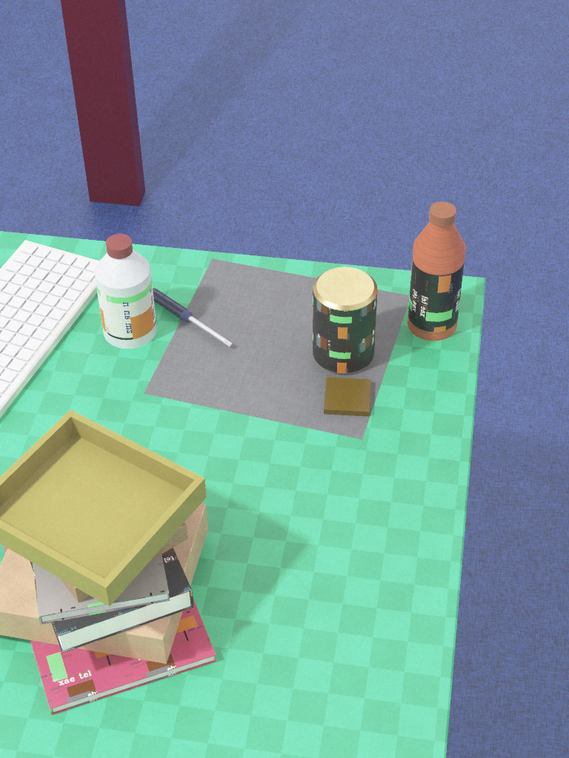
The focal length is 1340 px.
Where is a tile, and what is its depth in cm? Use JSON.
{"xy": [347, 397], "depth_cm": 154.6}
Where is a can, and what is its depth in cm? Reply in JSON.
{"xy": [344, 320], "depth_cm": 151.6}
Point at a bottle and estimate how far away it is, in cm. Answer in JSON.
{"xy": [436, 276], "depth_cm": 154.7}
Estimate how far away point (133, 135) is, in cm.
299.3
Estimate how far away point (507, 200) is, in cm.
312.8
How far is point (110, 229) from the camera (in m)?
3.068
